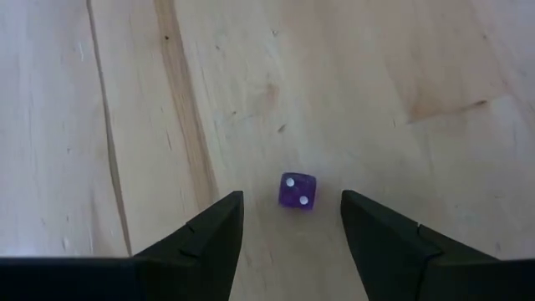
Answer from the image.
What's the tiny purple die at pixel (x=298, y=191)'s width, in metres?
0.014 metres
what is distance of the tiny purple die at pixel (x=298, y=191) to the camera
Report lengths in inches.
4.0 inches
